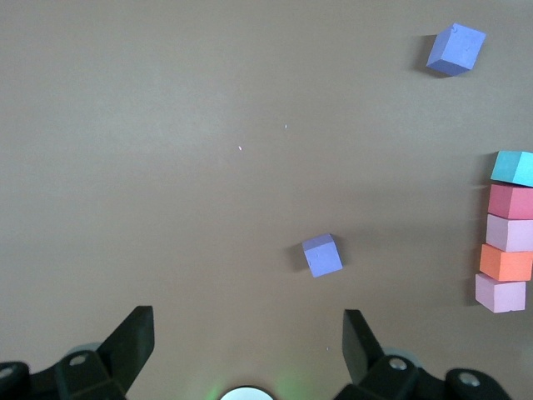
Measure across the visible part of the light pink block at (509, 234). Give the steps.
Physical size ≈ 6.1 cm
Edge pixels: (508, 251), (510, 220)
Size in pixels = √((510 − 508)² + (251 − 220)²) = 31 px
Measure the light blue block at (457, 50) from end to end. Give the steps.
Physical size ≈ 7.6 cm
Edge pixels: (435, 42), (476, 57)
Size in pixels = √((476 − 435)² + (57 − 42)²) = 44 px
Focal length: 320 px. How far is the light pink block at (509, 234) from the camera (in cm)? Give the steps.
Depth = focal length × physical size / size in pixels = 320 × 6.1 / 31 = 63.0 cm
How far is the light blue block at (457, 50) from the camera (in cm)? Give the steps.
Depth = focal length × physical size / size in pixels = 320 × 7.6 / 44 = 55.3 cm
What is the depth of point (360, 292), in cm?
69.6
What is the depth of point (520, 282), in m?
0.631
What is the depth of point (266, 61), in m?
0.621
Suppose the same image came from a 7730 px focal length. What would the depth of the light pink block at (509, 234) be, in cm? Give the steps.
Depth = focal length × physical size / size in pixels = 7730 × 6.1 / 31 = 1521.1 cm
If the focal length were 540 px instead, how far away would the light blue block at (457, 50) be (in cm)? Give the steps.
Depth = focal length × physical size / size in pixels = 540 × 7.6 / 44 = 93.3 cm
